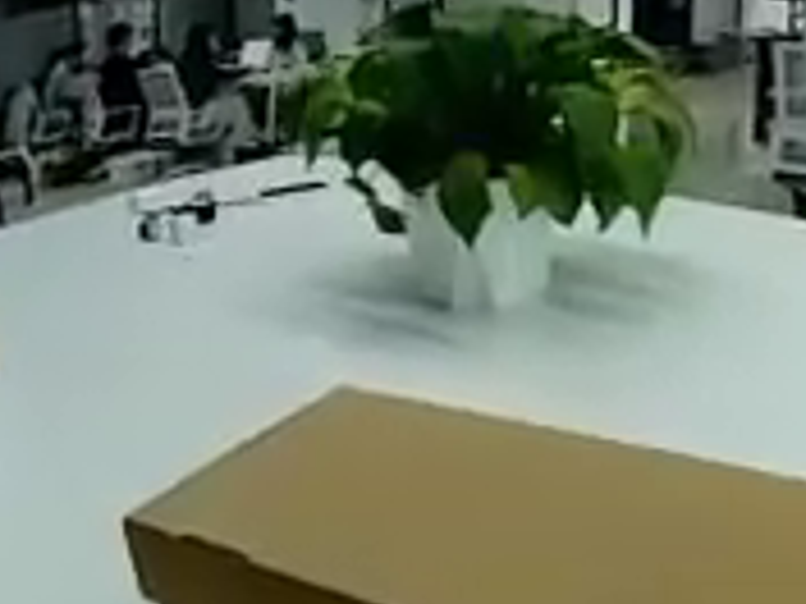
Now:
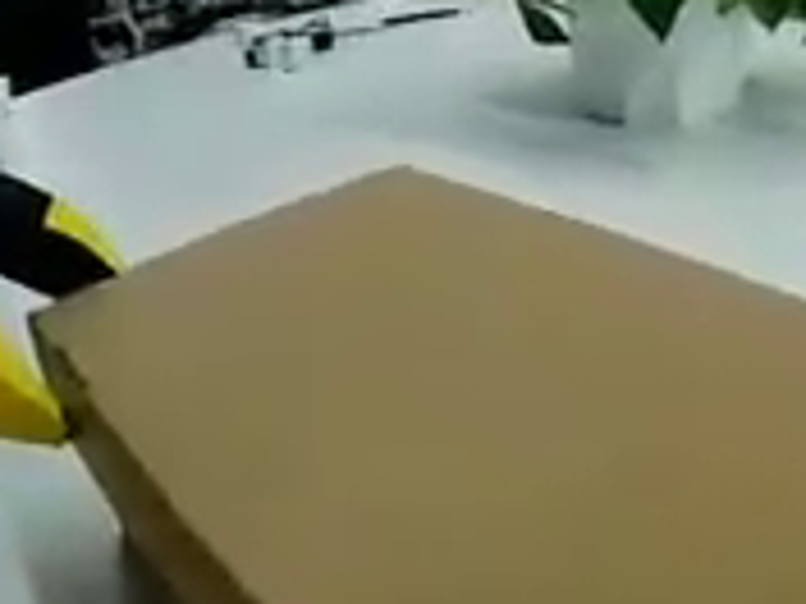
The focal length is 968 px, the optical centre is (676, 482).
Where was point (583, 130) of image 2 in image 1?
[416, 314]
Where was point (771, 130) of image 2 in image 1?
[574, 306]
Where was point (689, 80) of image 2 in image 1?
[498, 272]
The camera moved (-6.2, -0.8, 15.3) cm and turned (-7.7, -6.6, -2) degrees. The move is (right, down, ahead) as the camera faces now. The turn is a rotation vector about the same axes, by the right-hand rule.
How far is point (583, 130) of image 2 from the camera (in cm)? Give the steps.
Same point in image 1: (416, 314)
Lens distortion: too large to triangulate
Estimated depth ~ 72.7 cm
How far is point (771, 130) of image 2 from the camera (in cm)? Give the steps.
Same point in image 1: (574, 306)
Lens distortion: too large to triangulate
Estimated depth ~ 72.1 cm
